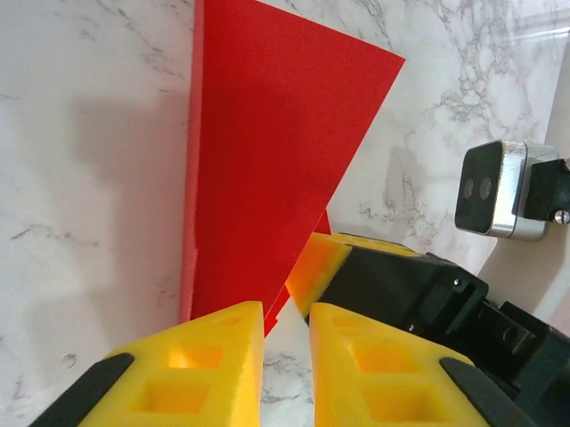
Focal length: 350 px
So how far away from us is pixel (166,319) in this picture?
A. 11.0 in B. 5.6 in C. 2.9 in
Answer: B. 5.6 in
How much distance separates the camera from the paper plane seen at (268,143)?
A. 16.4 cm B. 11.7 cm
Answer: B. 11.7 cm
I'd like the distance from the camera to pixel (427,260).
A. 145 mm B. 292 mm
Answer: A. 145 mm
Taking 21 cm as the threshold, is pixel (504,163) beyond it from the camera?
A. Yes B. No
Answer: B. No
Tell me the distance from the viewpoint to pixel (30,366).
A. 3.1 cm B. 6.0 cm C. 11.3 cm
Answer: C. 11.3 cm
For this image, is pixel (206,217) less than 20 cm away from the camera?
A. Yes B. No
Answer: A. Yes
